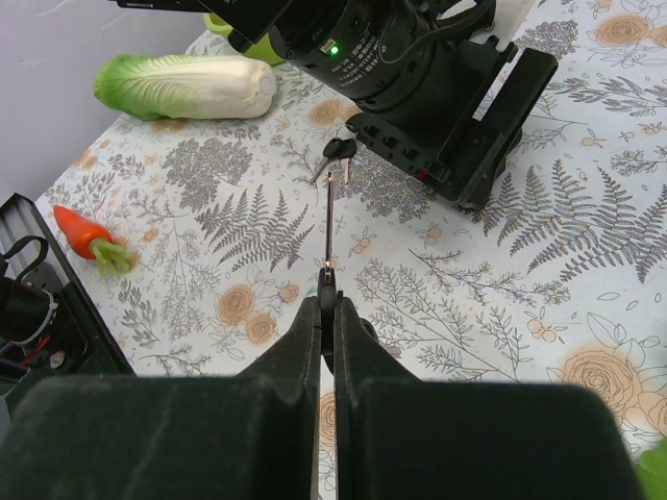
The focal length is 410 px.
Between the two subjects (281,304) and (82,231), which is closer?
(281,304)

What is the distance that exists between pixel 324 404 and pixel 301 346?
0.744 feet

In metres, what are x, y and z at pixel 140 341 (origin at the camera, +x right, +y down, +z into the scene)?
(-0.195, 0.087, 0.410)

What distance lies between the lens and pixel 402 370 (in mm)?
83

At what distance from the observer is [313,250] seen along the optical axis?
1.243ft

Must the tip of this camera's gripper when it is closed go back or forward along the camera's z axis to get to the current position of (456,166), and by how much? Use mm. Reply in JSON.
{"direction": "forward", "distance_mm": 107}

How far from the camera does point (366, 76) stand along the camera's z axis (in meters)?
0.200

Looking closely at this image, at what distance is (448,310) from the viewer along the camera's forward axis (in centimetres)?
30.2

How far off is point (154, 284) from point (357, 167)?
0.821ft

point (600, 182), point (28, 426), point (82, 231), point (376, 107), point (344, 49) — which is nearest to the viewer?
point (28, 426)

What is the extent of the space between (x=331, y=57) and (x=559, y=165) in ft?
0.743

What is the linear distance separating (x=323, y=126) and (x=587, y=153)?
0.259m

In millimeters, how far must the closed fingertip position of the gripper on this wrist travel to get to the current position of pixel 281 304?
221

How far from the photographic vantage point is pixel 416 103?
22.9 centimetres

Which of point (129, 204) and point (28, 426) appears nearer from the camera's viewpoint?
point (28, 426)

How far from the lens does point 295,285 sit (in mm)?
368

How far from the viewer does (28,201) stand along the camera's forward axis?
0.657 metres

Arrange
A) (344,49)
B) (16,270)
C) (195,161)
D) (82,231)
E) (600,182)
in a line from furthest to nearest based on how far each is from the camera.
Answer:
(16,270) → (195,161) → (82,231) → (600,182) → (344,49)

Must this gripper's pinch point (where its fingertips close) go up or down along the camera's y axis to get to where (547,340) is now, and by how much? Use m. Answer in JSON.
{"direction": "down", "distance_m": 0.037}

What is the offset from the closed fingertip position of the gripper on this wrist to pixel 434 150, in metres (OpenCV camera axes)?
(0.063, -0.083, 0.101)

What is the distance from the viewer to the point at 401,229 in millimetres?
351

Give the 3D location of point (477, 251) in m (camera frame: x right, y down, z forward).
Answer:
(0.111, -0.002, 0.315)

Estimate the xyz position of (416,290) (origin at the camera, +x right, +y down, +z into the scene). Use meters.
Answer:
(0.064, 0.028, 0.320)

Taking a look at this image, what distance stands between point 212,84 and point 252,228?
0.187 metres

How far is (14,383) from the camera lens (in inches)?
17.94

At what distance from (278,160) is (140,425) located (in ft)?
1.452

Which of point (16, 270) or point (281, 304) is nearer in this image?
point (281, 304)
